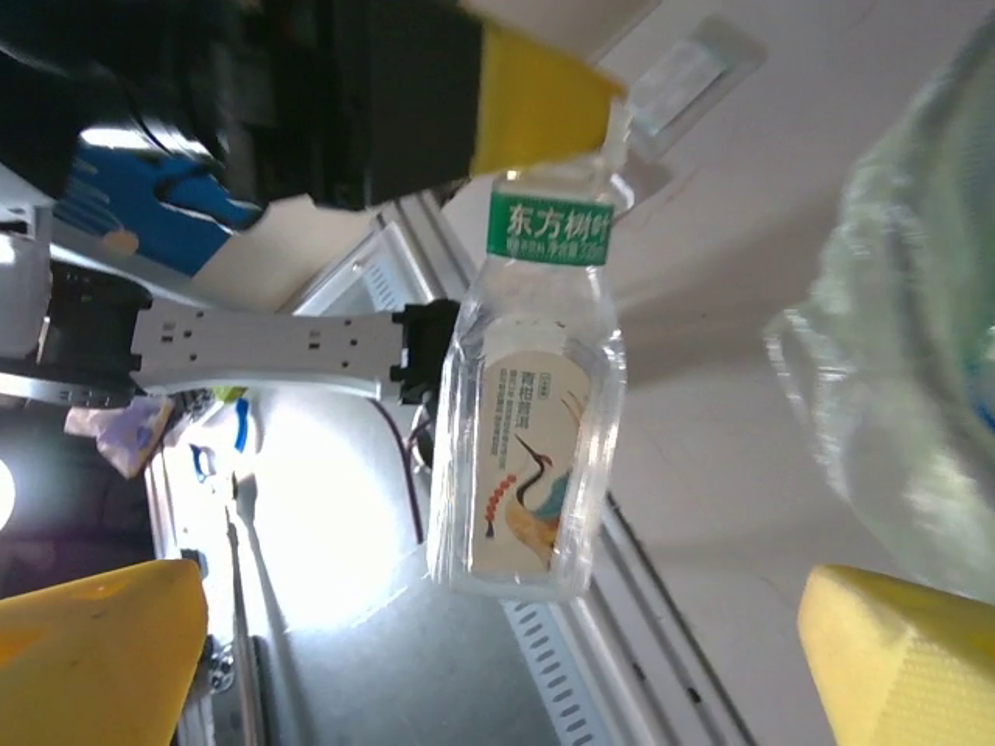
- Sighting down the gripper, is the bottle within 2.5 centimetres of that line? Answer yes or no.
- yes
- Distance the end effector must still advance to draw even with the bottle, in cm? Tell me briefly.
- About 9.0 centimetres, forward only.
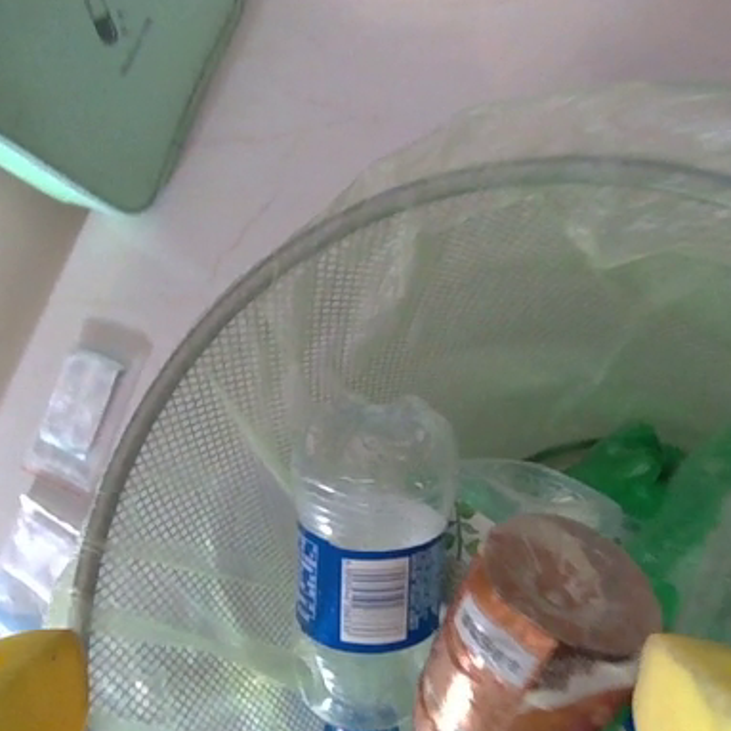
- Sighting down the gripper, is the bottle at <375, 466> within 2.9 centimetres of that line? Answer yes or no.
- no
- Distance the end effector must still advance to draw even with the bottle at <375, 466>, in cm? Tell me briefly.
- About 16.2 centimetres, forward only.
